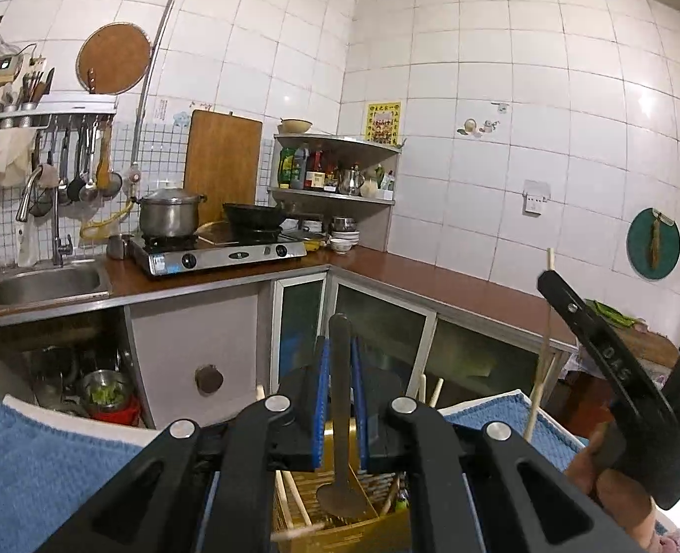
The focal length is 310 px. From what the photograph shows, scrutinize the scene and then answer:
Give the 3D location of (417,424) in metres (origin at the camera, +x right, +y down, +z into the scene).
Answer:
(0.020, 0.038, 0.070)

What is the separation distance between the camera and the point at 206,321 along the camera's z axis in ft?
3.497

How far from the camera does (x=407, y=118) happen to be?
165.3 centimetres

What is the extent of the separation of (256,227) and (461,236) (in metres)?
1.059

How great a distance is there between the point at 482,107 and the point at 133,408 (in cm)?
212.6

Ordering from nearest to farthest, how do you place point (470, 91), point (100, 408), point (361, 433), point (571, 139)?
point (361, 433), point (100, 408), point (571, 139), point (470, 91)

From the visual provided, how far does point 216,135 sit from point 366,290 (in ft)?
3.509

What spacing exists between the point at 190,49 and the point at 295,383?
65.87 inches

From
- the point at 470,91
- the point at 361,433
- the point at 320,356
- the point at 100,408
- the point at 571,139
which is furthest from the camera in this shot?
the point at 470,91

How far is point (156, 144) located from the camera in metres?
1.140

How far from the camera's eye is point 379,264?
1.529 metres

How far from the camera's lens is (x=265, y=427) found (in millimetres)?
69

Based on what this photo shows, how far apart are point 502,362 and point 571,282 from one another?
25.09 inches

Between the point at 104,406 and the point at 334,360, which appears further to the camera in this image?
the point at 104,406

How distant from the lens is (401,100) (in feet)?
5.429

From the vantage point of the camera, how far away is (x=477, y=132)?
1.402m

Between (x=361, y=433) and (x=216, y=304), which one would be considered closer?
(x=361, y=433)

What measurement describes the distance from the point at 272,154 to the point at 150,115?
2.535ft

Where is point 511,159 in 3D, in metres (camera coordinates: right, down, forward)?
(0.880, -0.595, 1.311)

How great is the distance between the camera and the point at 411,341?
120.5cm

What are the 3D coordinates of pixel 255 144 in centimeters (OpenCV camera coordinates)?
(-46.8, -73.0, 154.5)

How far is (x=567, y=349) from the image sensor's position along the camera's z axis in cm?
77.9
